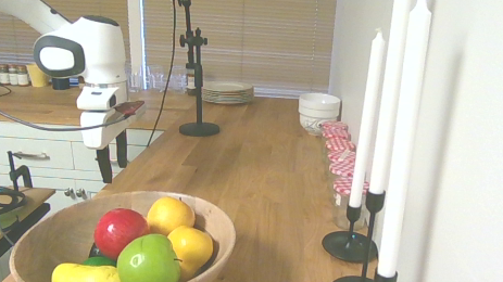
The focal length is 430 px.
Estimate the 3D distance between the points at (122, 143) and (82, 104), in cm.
18.0
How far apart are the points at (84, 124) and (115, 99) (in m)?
0.081
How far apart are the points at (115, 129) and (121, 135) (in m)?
0.067
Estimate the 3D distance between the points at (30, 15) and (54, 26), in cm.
5.1
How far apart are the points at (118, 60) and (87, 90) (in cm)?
9.0
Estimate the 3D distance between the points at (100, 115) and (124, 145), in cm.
17.2
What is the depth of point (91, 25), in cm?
83.9
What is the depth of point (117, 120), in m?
0.941
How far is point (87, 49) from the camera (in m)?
0.850
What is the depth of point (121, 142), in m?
1.002
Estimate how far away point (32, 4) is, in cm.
92.1
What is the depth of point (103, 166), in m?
0.922
